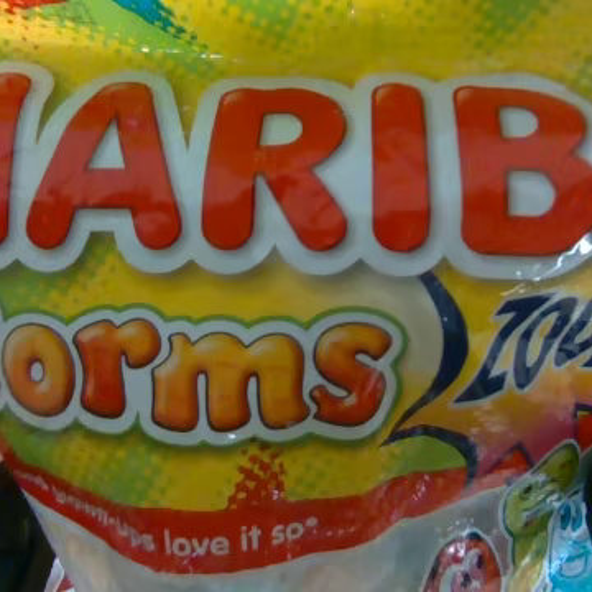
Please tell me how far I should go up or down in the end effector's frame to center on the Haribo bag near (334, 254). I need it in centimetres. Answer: I'd say 5.2 cm up.
